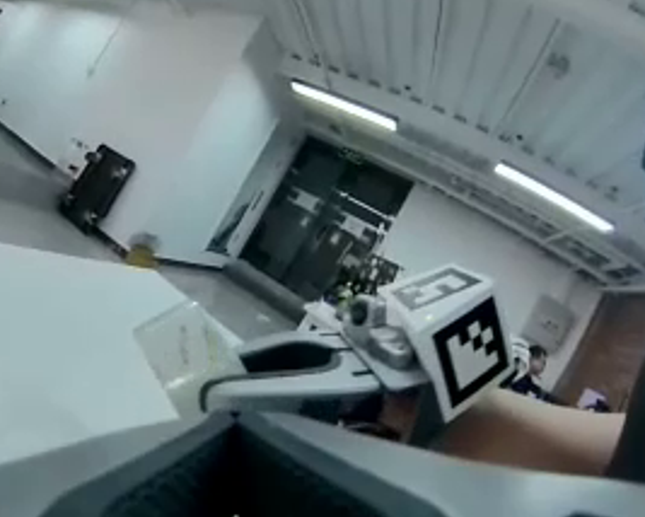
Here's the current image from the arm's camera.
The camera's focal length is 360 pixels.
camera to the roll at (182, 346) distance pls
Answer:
Approx. 21cm.
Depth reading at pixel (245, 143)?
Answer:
Approx. 401cm.
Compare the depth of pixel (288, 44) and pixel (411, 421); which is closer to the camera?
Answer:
Pixel (411, 421).
